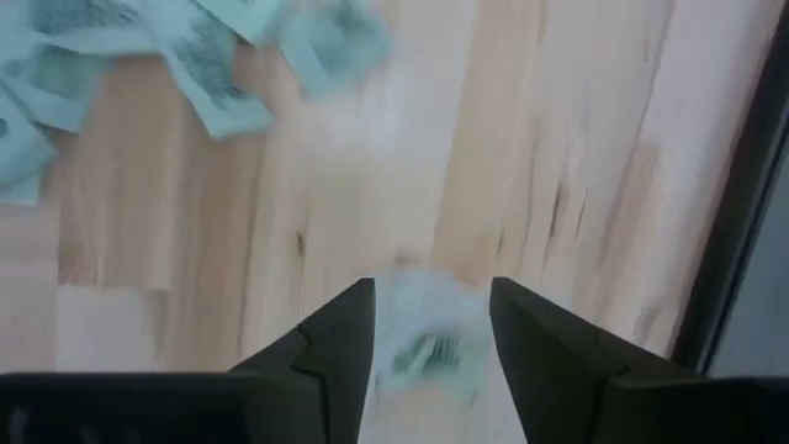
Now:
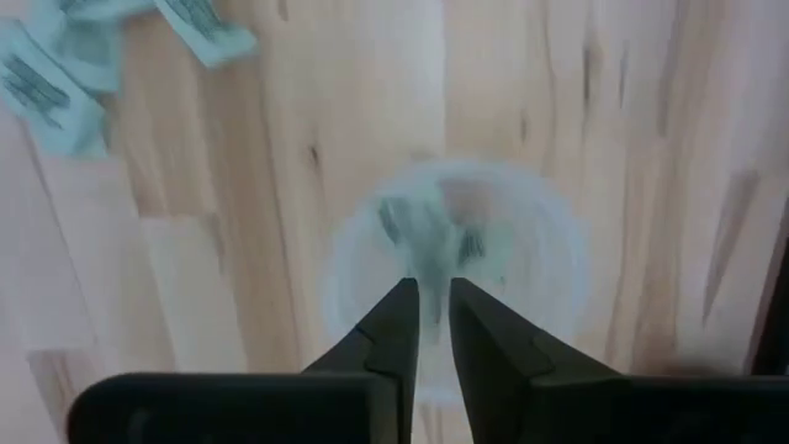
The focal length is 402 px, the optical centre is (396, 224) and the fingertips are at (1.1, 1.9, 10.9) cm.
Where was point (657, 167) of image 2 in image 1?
[593, 295]
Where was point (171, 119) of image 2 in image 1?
[142, 177]
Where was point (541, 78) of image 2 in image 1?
[521, 206]
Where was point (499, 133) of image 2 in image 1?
[480, 246]
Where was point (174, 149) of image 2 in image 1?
[134, 211]
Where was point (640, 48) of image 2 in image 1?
[596, 198]
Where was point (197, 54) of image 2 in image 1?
[202, 118]
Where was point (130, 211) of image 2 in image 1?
[45, 274]
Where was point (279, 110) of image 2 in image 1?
[274, 191]
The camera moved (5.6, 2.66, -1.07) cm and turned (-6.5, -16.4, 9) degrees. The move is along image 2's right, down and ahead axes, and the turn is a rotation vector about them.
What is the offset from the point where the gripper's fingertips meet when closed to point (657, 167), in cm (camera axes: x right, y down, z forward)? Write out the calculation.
Match in image 1: (593, 295)
Lens distortion: small
Without the rotation = (593, 295) rotated by (6.5, 16.4, -9) degrees = (768, 211)
Disparity in x = 768 - 657 = 111 px
Pixels from centre = 768 - 396 = 372 px
Depth = (focal length × move right - pixels from centre × move ahead) / disparity = (402 × 5.6 - 372 × (-1.07)) / 111 = (2251.2 - (-398.04)) / 111 = 2649.24 / 111 = 23.9 cm
Right of the camera ≈ 15.8 cm
Down from the camera ≈ -3.5 cm
Offset = (right, down, depth) - fingertips = (15.8, -3.5, 23.9) - (1.1, 1.9, 10.9) = (14.7, -5.4, 13.0) cm
Is that point where the fingertips would close? no
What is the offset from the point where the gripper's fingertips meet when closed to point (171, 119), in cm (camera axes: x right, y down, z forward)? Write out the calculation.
Match in image 1: (142, 177)
Lens distortion: small
Without the rotation = (142, 177) rotated by (6.5, 16.4, -9) degrees = (272, 166)
Disparity in x = 272 - 171 = 101 px
Pixels from centre = 272 - 396 = -124 px
Depth = (focal length × move right - pixels from centre × move ahead) / disparity = (402 × 5.6 - (-124) × (-1.07)) / 101 = (2251.2 - 132.68) / 101 = 2118.52 / 101 = 21.0 cm
Right of the camera = (x - centre x) × depth / focal length = (171 - 396) × 21.0 / 402 = -11.8 cm
Down from the camera = (y - centre y) × depth / focal length = (119 - 224) × 21.0 / 402 = -5.5 cm
Offset = (right, down, depth) - fingertips = (-11.8, -5.5, 21.0) - (1.1, 1.9, 10.9) = (-12.9, -7.4, 10.1) cm
Is that point where the fingertips would close? no
